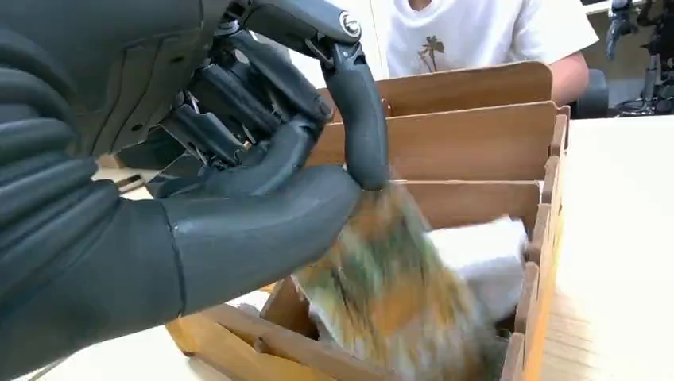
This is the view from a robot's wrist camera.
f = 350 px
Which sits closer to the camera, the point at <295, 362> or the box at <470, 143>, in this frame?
the point at <295, 362>
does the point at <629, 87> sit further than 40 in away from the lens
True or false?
true
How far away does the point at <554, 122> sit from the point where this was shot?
16.5 cm
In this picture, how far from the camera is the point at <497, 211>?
15.1 cm
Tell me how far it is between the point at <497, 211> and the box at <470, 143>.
5.2 cm
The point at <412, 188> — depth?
16.7 cm
